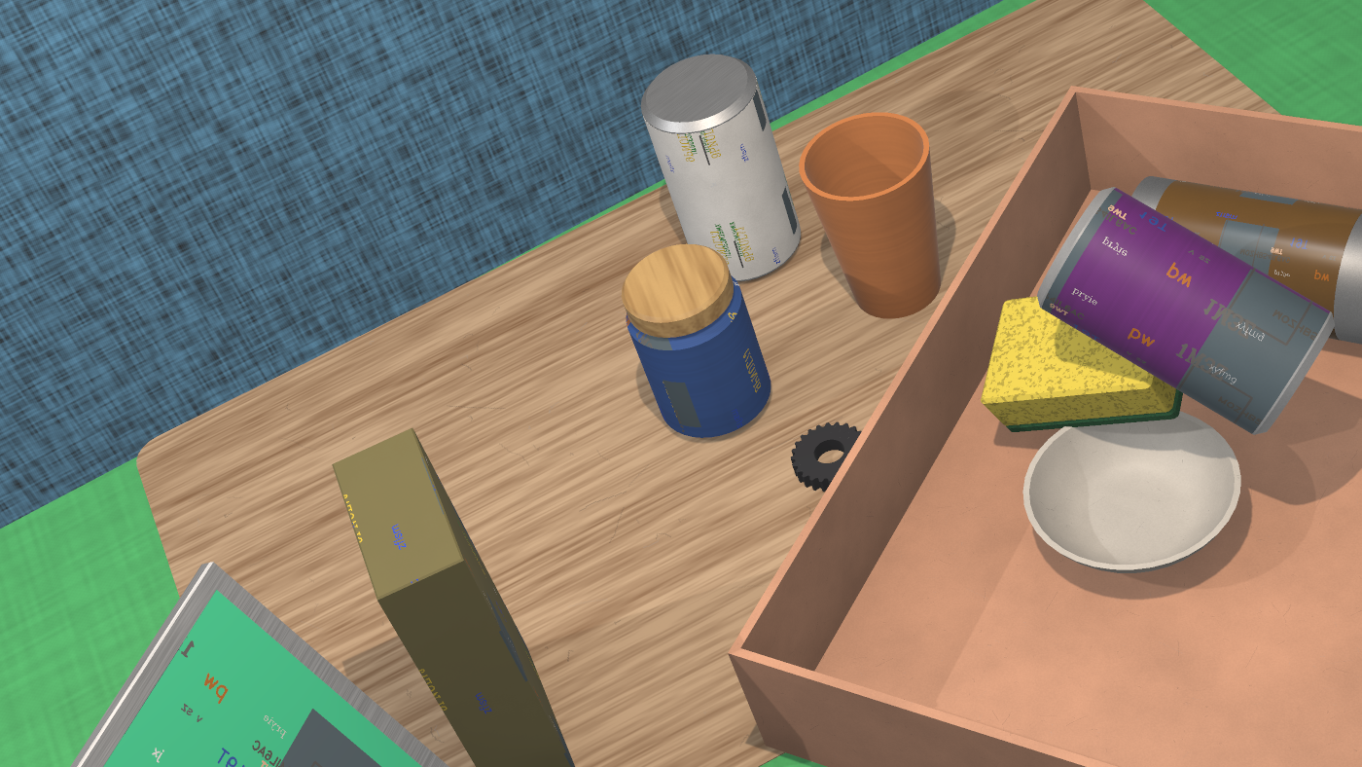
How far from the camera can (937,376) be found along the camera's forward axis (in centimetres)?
104.9

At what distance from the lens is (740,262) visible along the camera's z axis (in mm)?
1189

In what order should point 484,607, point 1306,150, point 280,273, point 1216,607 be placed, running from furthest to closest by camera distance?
point 280,273 > point 1306,150 > point 1216,607 > point 484,607

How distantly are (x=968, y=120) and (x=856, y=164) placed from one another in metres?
0.141

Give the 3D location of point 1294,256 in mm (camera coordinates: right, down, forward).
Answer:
(303, -63, 1020)

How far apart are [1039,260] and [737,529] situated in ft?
0.748

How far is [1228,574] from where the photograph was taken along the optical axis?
97.4 cm

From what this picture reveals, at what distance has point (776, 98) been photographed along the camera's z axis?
1588 millimetres

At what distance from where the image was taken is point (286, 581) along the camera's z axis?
1135mm

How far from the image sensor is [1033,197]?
1109 mm

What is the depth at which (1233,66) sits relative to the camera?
122.4cm

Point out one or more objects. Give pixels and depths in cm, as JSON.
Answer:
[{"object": "can", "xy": [1185, 310], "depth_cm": 93.0}, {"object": "bowl", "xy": [1132, 493], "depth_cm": 101.7}]

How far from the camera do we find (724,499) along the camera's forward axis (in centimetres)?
109.3

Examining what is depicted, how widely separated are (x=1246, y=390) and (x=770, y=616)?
0.778ft

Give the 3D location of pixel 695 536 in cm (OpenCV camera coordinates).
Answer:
(0.7, 8.0, 108.0)

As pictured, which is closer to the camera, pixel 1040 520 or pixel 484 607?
pixel 484 607

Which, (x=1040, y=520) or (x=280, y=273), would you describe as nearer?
(x=1040, y=520)

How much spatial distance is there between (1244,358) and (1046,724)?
0.618 ft
